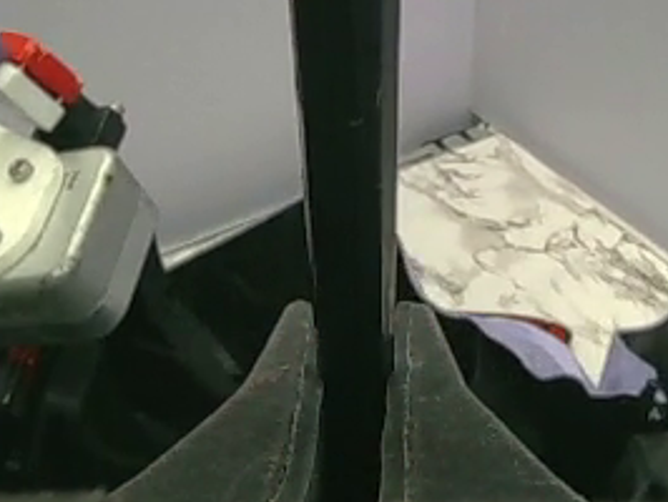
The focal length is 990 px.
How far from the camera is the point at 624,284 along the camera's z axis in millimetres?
783

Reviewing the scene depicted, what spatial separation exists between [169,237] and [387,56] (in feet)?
2.73

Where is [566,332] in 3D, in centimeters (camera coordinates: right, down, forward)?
(17.5, 6.1, 73.5)

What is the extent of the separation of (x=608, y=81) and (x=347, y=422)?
0.76 meters

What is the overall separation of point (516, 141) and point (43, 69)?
2.478ft

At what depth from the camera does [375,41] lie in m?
0.08

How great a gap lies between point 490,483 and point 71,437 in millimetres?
210

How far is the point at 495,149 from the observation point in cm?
93.2

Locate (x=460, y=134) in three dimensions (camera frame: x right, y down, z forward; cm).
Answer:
(12.9, -11.8, 98.3)

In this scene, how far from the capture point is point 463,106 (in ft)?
3.27

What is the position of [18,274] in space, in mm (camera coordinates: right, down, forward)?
(-71, 5, 230)

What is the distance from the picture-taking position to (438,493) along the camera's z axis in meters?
0.08

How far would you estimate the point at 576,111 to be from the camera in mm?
858

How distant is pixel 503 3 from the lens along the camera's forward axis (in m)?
0.89

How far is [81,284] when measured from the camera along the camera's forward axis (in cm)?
23.5

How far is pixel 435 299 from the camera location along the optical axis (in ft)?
2.56
